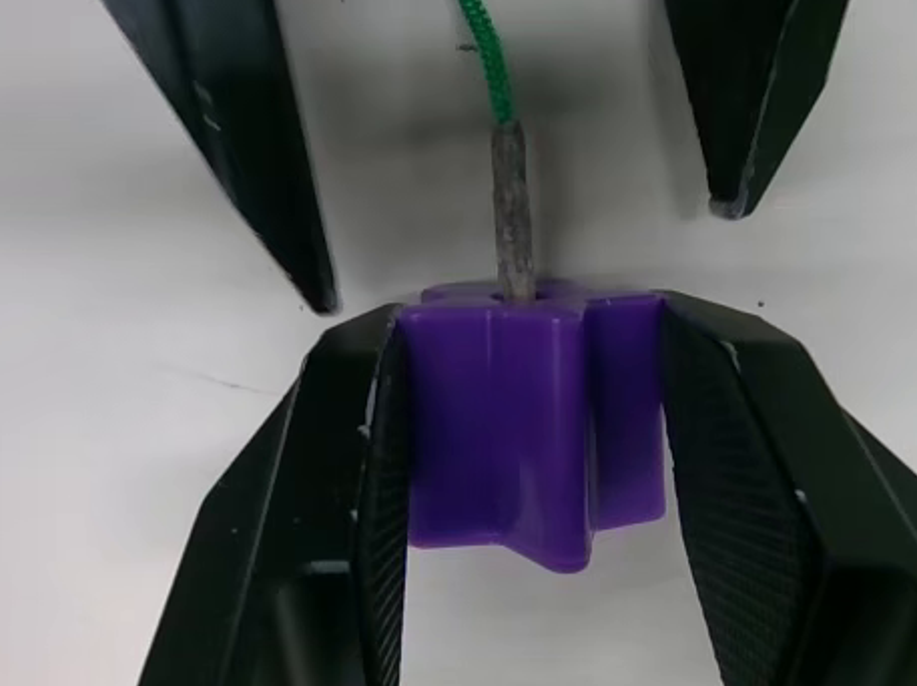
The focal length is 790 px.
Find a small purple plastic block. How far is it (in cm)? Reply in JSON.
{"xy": [538, 428], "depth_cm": 8.5}
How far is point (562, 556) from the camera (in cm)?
8.5
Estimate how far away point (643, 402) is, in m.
0.093
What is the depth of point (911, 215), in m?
0.114
